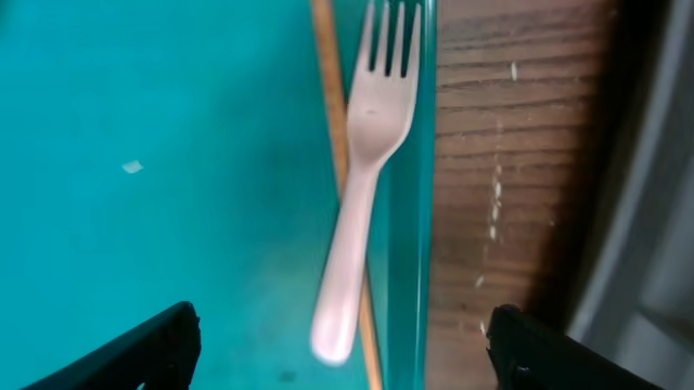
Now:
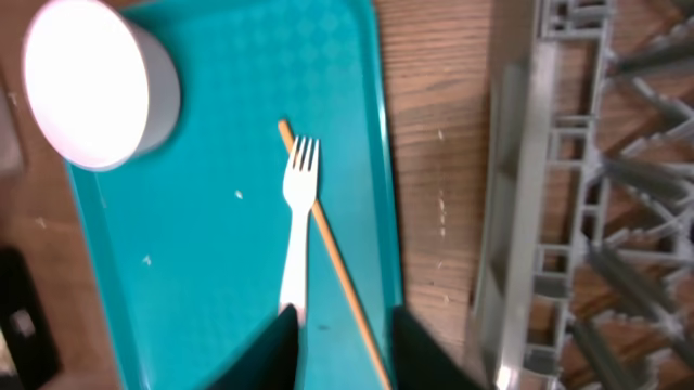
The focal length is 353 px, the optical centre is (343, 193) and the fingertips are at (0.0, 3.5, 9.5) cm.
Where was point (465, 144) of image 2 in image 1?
[553, 88]
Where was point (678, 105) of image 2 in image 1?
out of view
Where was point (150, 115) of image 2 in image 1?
out of view
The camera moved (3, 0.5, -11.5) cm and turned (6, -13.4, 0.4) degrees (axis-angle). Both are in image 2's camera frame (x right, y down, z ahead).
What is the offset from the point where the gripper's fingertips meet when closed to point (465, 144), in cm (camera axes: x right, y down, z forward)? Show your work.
Match in image 1: (553, 88)
Lens distortion: small
Without the rotation = (553, 88) rotated by (-6, 13.4, -0.4) degrees = (676, 109)
Disparity in x = 676 − 465 = 211 px
Pixels from centre = 676 − 343 = 333 px
Depth = (focal length × move right − pixels from centre × move ahead) / disparity = (353 × 3 − 333 × (-11.5)) / 211 = (1059 − (-3829.5)) / 211 = 4888.5 / 211 = 23.2 cm
Right of the camera = (x − centre x) × depth / focal length = (465 − 343) × 23.2 / 353 = 8.0 cm
Down from the camera = (y − centre y) × depth / focal length = (144 − 193) × 23.2 / 353 = -3.2 cm
Offset = (right, down, depth) − fingertips = (8.0, -3.2, 23.2) − (0.0, 3.5, 9.5) = (8.0, -6.7, 13.7) cm
If I closed now, would that point be between the fingertips? no
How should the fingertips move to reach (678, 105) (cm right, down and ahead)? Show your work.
Match in image 1: out of view, so can't triangulate
Estimated depth ≈ 19.1 cm
Right of the camera ≈ 18.3 cm
Down from the camera ≈ -4.8 cm
Offset = (right, down, depth) − fingertips = (18.3, -4.8, 19.1) − (0.0, 3.5, 9.5) = (18.3, -8.3, 9.6) cm
If I closed now, would that point be between the fingertips? no
